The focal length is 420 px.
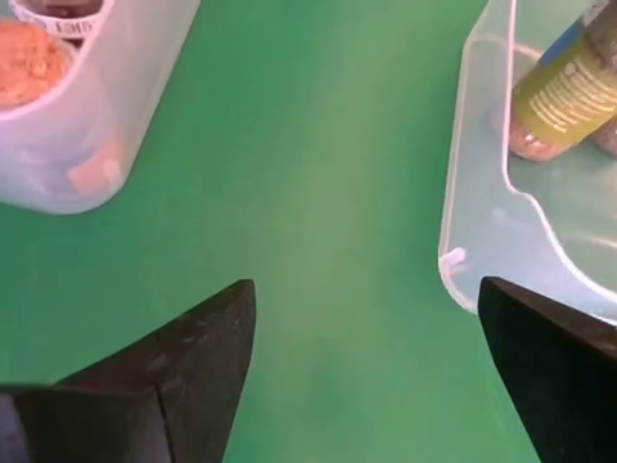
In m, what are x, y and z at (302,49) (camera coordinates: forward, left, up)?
(0.231, 0.003, 0.101)

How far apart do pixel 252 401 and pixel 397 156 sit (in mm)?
139

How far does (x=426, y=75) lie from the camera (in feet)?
0.797

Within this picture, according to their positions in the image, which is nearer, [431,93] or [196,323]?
[196,323]

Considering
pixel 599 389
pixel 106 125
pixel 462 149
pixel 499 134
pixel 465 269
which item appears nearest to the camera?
pixel 599 389

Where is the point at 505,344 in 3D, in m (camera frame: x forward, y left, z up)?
(0.091, -0.044, -0.025)

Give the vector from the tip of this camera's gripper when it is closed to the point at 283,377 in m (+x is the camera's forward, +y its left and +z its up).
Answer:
(0.065, 0.025, -0.042)

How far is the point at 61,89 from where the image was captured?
105mm

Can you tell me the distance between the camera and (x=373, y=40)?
0.800 ft

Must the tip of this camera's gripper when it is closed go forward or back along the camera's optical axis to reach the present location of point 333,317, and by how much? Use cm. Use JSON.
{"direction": "forward", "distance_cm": 7.7}

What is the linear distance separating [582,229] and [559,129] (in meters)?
0.063

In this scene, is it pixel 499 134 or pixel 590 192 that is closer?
pixel 499 134

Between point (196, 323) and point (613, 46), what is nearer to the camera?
point (196, 323)

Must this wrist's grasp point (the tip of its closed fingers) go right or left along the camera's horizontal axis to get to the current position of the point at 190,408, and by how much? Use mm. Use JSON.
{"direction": "left", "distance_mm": 34}

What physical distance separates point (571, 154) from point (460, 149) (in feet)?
0.246

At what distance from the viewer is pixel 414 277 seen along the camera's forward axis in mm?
199

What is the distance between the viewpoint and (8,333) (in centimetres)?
16.0

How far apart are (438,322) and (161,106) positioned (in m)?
0.168

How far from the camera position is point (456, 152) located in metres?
0.226

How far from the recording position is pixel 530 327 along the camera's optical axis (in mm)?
82

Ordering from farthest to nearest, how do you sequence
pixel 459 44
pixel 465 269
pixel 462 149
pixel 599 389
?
pixel 459 44 → pixel 462 149 → pixel 465 269 → pixel 599 389

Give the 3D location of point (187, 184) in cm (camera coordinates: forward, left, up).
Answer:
(19.2, 5.5, 2.1)

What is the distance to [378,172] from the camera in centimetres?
21.4

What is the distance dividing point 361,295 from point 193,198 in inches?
3.48

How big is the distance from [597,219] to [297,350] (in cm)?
18.6

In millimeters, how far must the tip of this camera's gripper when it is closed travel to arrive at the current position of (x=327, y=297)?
80

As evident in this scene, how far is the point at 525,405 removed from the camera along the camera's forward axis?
8.5cm
